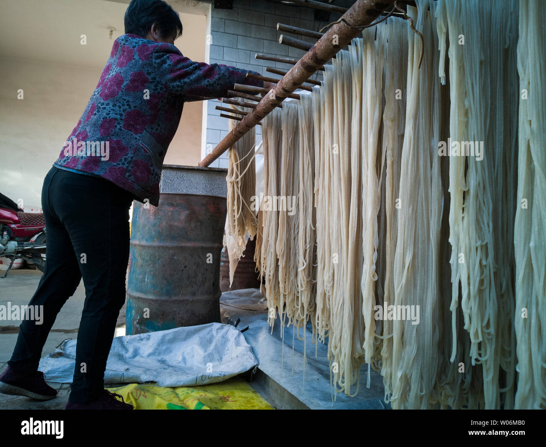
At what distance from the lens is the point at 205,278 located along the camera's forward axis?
9.35 feet

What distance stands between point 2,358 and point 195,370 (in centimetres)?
120

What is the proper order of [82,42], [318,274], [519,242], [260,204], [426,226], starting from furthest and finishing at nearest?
[82,42] → [260,204] → [318,274] → [426,226] → [519,242]

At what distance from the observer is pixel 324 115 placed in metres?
1.62

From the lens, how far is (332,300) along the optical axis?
4.87 ft

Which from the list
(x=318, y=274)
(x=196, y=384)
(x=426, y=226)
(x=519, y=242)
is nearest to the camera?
(x=519, y=242)

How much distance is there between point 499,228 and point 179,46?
23.6 feet

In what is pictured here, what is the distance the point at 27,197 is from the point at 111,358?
709 centimetres

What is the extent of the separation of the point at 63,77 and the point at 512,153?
29.7ft

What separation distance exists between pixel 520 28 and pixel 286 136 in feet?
4.15

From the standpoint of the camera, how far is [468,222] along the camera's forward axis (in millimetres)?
982

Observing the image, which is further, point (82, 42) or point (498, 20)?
point (82, 42)

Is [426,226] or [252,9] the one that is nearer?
[426,226]

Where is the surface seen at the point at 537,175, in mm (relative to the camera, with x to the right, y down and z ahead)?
(562, -102, 856)

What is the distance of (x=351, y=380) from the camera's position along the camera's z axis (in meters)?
1.38

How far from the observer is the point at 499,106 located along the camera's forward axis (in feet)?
3.44

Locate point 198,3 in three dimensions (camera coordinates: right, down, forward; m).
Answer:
(-0.87, -2.56, 4.70)

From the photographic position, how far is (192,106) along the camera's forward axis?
8.98 metres

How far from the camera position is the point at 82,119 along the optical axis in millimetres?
1551

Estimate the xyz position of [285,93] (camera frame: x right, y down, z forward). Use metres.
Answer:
(0.05, -0.51, 1.59)

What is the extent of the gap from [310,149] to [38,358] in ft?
4.94

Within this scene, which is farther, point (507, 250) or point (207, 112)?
point (207, 112)

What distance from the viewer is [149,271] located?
277 cm
